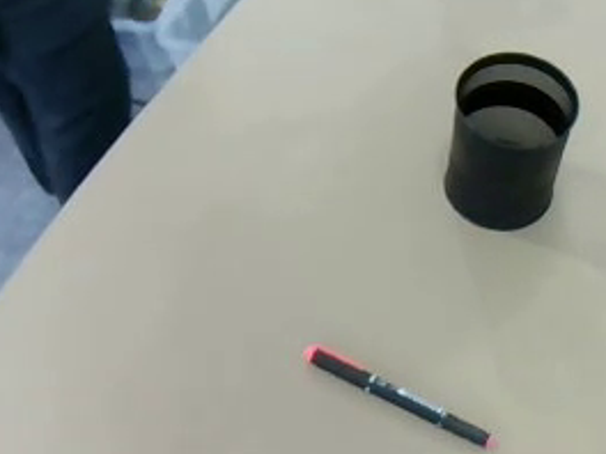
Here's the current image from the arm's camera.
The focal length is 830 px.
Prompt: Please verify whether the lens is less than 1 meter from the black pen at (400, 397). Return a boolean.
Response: true

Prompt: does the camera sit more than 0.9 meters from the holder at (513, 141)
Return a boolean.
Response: false

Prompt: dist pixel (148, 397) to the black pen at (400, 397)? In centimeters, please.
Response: 16.9 centimeters

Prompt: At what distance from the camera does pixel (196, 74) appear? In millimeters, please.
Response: 697 millimeters

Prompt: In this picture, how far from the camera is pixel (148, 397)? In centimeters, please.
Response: 54.7 centimeters

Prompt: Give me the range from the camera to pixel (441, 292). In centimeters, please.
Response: 57.1 centimeters

